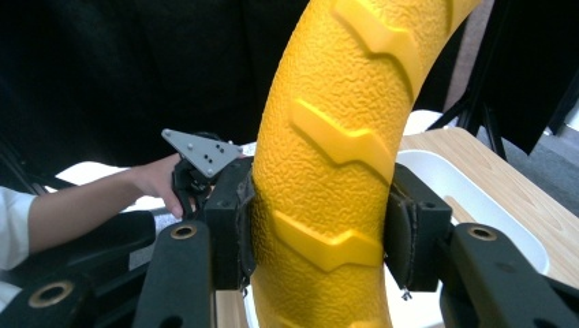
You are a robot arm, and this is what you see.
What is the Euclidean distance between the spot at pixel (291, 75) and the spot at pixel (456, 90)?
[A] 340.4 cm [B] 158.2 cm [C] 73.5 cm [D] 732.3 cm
[B] 158.2 cm
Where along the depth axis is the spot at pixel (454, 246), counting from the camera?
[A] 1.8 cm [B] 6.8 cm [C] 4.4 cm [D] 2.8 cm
[B] 6.8 cm
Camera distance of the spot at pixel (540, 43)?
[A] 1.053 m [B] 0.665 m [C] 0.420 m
[A] 1.053 m
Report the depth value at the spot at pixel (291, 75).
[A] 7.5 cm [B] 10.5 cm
[A] 7.5 cm
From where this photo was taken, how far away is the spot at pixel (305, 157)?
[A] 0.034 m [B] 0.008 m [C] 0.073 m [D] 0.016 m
[C] 0.073 m
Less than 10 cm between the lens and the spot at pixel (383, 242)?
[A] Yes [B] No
[A] Yes
